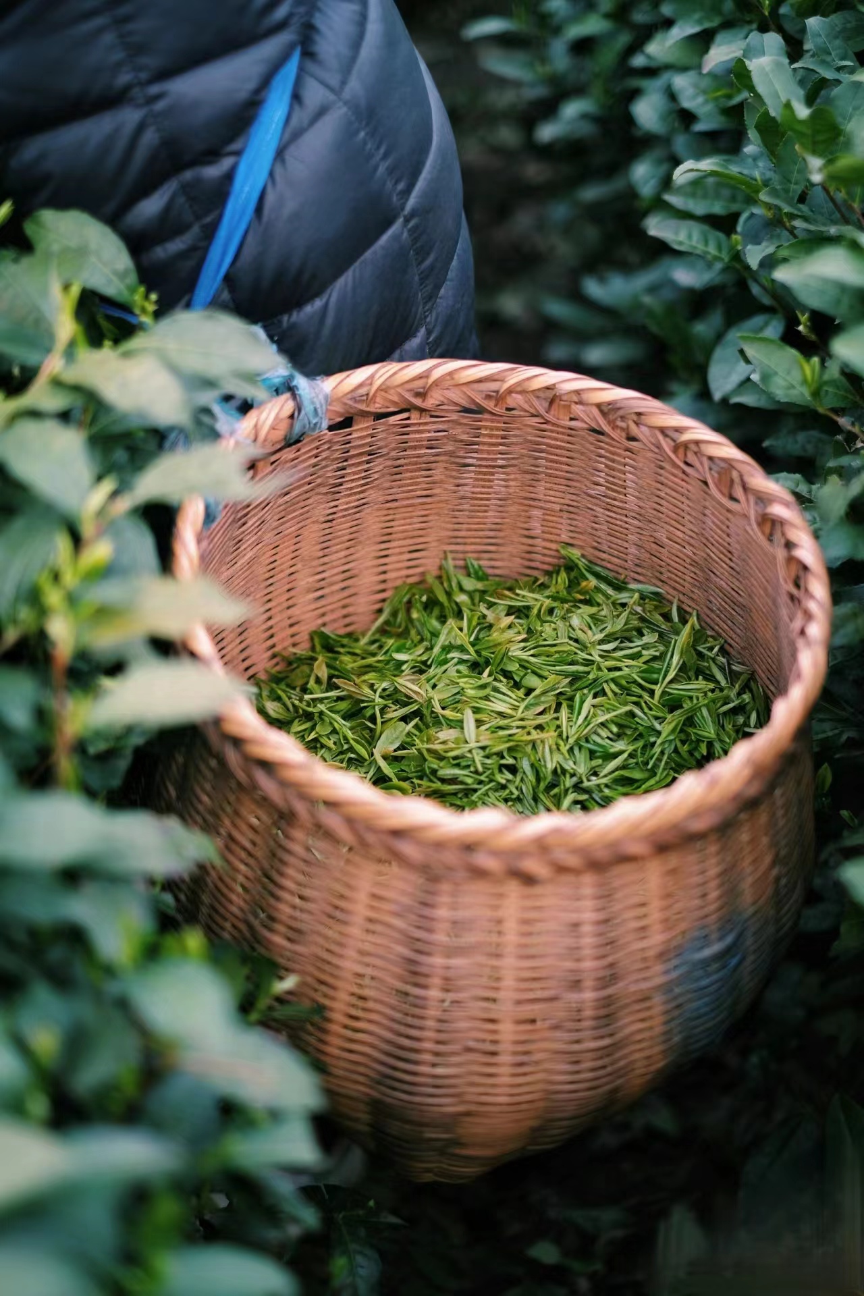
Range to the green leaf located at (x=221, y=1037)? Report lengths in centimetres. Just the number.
54.9

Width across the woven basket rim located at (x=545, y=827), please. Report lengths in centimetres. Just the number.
25.1

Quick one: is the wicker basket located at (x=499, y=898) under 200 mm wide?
No

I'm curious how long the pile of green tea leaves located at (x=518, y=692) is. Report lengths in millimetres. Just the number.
235

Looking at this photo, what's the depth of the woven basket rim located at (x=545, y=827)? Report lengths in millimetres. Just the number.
668

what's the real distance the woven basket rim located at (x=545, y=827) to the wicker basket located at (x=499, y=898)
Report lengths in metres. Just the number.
0.042

